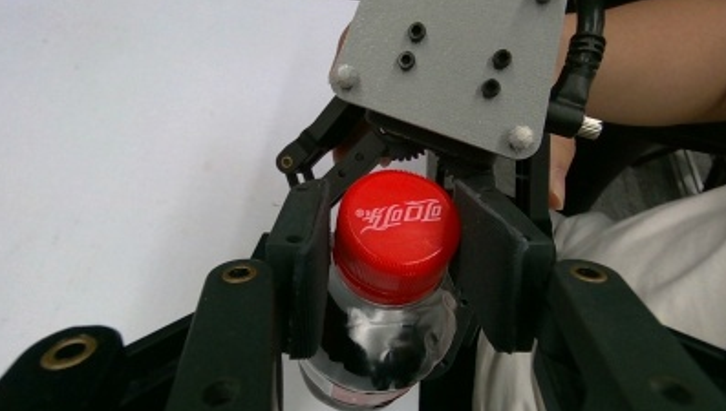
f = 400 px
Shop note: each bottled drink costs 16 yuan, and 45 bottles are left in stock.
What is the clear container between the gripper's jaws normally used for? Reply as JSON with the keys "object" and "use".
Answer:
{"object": "bottle", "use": "holding drinks"}
Along the viewing direction, how far away is the surface at (505, 300)? A rough figure will do.
Answer:
8 cm.
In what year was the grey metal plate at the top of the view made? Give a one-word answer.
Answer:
Unknown
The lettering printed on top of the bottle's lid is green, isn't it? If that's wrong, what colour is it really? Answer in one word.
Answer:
White
Ranking the cap near (395, 229) and the surface at (141, 322) by distance from the camera, which comes out farther?
Answer:
The surface at (141, 322).
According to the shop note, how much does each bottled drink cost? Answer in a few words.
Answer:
16 yuan each
